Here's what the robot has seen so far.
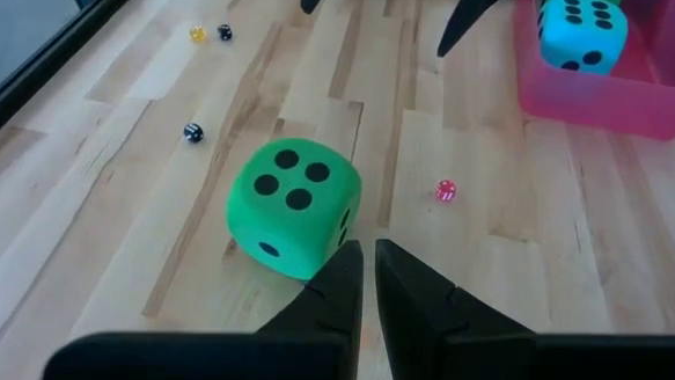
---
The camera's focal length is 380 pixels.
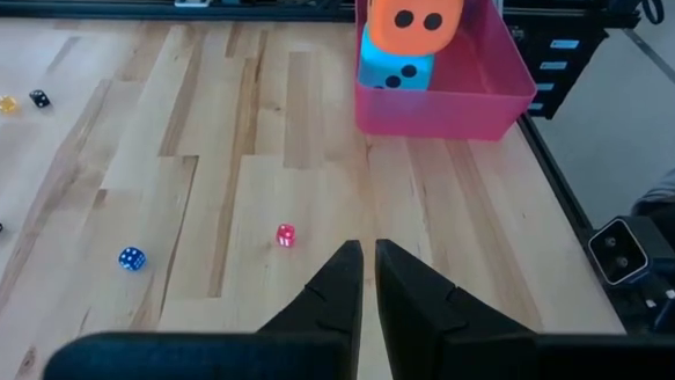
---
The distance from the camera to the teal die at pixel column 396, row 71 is 391 millimeters.
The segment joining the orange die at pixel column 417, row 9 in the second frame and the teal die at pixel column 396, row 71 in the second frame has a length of 70 millimeters.
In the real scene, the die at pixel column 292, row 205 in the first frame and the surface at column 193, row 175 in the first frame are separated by 153 millimeters, point to point.
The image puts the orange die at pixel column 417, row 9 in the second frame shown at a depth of 333 millimeters.
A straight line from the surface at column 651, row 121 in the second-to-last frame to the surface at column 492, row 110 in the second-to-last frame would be 157 millimeters long.
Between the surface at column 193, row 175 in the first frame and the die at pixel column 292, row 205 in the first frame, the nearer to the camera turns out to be the die at pixel column 292, row 205 in the first frame.
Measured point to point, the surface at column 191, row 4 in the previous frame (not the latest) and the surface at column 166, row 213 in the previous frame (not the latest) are 351 millimeters apart.
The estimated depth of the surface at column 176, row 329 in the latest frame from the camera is 279 millimeters.
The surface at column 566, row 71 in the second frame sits 654 millimeters from the camera.
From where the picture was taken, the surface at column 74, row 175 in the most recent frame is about 365 millimeters away.
